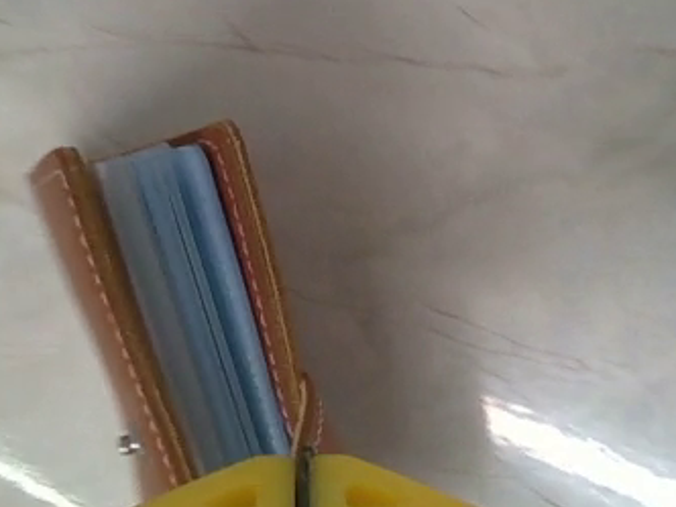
distance camera the spot at (383, 100)
Measure in centimetres.
15.4 centimeters.
Farther one, the spot at (143, 255) or the spot at (471, 184)?
The spot at (471, 184).
For the spot at (567, 198) and the spot at (204, 322), which is farther from the camera?
The spot at (567, 198).
Tell me the distance between the spot at (143, 255) and the spot at (471, 184). Measure in centimetres.
6.6 centimeters.
Distance, the spot at (383, 100) to the spot at (674, 184) (centimetres)?
5.4 centimeters.
Can you measure the spot at (389, 123) to the spot at (204, 322) (centimetres)?
5.8 centimeters.
Find the depth of the spot at (389, 123). Measure in centimetres.
15.5 centimeters.
